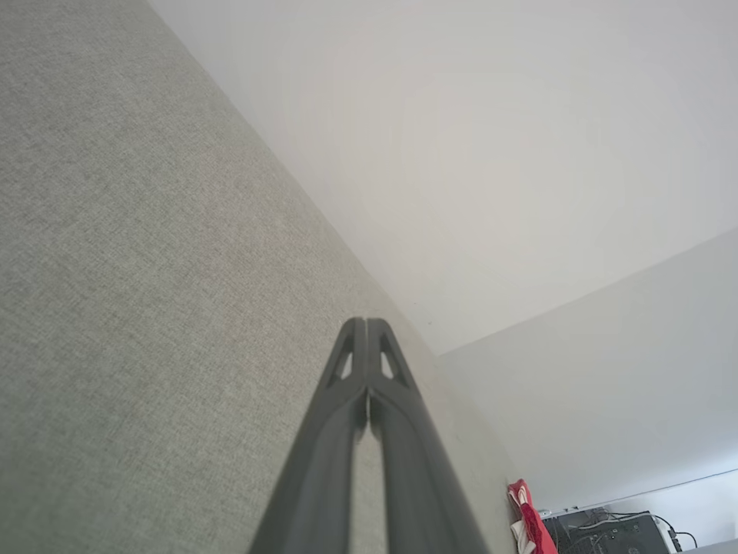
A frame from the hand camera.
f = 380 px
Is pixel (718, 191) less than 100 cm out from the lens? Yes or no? yes
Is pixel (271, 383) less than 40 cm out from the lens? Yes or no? yes
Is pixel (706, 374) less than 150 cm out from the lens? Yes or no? yes
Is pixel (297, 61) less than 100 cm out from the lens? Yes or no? yes
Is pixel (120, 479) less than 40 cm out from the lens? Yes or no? yes
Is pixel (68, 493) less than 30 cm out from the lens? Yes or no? yes
